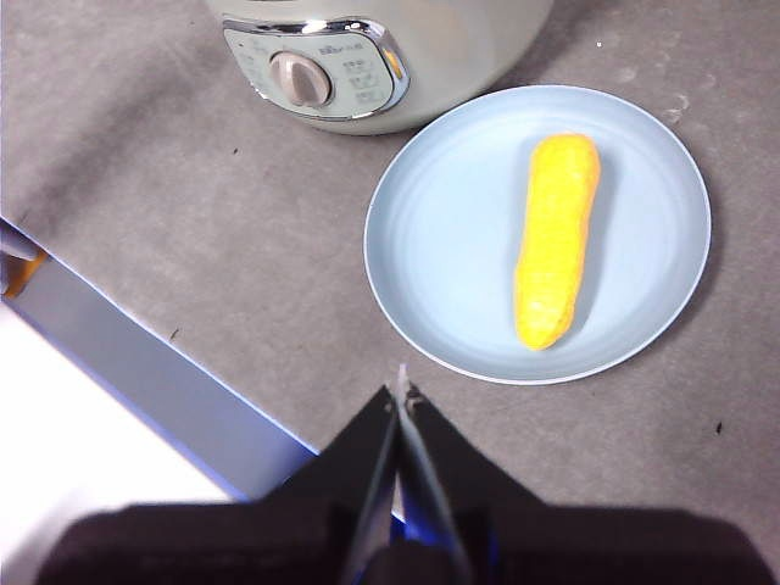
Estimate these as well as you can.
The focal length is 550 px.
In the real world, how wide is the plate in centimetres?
19.8
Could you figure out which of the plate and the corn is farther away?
plate
